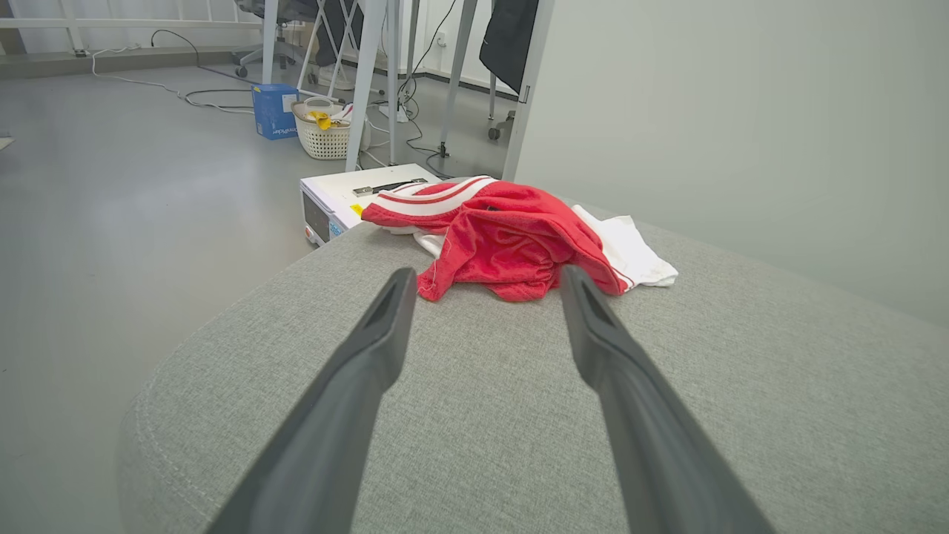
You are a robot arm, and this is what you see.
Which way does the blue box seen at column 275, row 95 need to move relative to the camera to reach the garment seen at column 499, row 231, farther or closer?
closer
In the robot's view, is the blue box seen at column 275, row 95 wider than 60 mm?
Yes
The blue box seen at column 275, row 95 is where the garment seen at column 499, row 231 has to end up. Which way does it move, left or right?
left
